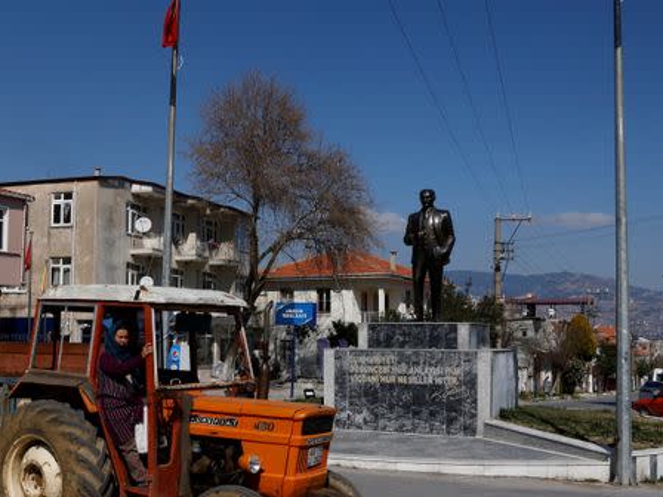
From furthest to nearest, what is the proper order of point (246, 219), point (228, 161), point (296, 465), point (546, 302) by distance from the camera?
point (546, 302), point (246, 219), point (228, 161), point (296, 465)

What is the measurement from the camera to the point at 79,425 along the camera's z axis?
25.3 ft

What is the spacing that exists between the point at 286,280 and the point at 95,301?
5804 centimetres

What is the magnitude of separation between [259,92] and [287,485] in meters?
38.6

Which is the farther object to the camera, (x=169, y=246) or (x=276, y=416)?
(x=169, y=246)

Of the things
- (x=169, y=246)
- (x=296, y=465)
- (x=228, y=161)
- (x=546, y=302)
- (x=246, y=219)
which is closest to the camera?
(x=296, y=465)

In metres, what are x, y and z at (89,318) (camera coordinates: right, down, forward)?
(-2.19, 0.64, 8.08)

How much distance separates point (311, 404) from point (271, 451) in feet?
2.04

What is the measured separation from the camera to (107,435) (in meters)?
7.67

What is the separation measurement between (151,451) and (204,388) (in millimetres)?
793

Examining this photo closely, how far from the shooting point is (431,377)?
1770 centimetres

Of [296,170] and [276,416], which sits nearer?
[276,416]

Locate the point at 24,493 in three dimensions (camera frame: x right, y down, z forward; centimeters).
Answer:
(-280, 224, 808)

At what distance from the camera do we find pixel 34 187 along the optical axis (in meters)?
46.7

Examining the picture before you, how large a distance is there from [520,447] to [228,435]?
9676 mm

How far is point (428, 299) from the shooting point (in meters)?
19.8

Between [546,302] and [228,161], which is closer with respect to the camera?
[228,161]

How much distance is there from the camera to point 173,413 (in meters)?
7.46

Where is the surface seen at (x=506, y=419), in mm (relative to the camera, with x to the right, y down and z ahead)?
(3322, 3270, 17904)

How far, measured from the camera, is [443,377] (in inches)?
693

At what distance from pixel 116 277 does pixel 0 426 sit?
125 feet

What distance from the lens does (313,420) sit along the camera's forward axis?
7.41 meters

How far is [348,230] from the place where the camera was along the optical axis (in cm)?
4433
